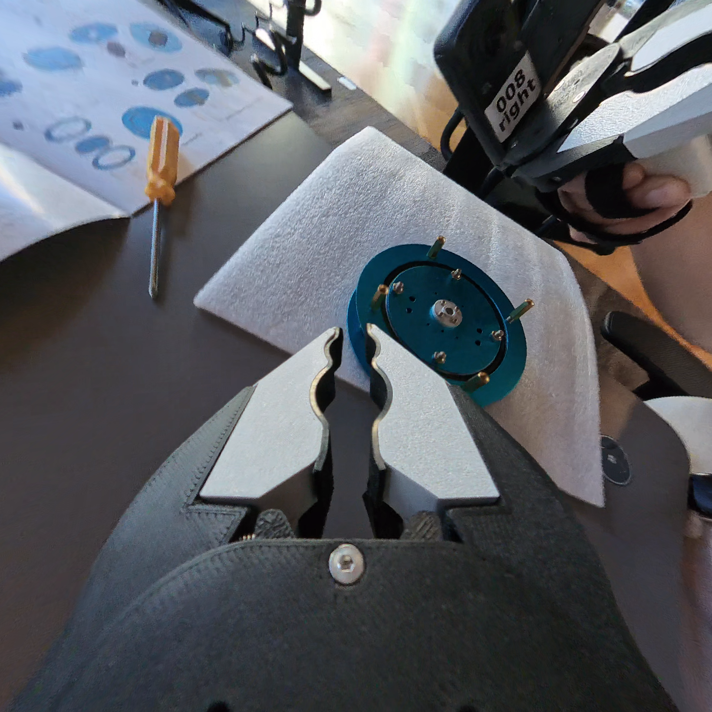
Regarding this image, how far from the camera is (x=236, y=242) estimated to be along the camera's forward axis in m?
0.207

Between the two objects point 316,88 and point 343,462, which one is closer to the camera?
point 343,462

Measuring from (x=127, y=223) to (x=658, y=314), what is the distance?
242.4cm

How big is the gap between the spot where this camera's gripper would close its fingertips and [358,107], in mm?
2132

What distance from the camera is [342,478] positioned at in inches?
6.23

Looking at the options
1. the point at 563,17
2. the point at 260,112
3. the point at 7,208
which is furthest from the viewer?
the point at 563,17

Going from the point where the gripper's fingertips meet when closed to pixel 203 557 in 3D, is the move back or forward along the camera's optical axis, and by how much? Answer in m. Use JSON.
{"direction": "back", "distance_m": 0.101}

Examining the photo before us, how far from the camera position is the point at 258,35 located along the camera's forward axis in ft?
5.605

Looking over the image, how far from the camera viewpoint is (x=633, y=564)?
0.601 feet

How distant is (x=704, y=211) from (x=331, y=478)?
1.161 feet

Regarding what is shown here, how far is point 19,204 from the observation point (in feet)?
0.520

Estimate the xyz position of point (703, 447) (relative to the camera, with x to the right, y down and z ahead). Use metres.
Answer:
(0.290, 0.077, 0.250)

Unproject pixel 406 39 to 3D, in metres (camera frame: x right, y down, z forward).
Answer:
(0.415, -2.577, 2.432)

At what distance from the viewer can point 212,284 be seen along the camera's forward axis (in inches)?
7.26

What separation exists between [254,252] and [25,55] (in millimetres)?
226

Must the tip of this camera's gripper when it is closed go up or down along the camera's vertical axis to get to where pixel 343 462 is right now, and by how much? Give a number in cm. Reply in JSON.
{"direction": "down", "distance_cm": 7.2}

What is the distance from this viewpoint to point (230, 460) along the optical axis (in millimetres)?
72

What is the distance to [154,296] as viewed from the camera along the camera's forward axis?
0.173 metres

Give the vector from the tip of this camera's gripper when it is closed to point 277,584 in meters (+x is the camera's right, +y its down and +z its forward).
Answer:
(-0.012, 0.051, -0.105)

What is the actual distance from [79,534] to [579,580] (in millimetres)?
168

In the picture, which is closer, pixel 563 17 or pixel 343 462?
pixel 343 462

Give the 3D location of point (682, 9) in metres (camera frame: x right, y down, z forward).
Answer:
(0.159, -0.169, 0.146)

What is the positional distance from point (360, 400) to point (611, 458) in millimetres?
190

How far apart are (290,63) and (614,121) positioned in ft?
7.340

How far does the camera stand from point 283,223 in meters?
0.221

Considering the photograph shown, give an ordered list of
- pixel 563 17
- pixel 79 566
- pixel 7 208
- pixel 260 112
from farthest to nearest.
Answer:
pixel 563 17
pixel 260 112
pixel 7 208
pixel 79 566

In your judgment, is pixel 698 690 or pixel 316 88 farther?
pixel 316 88
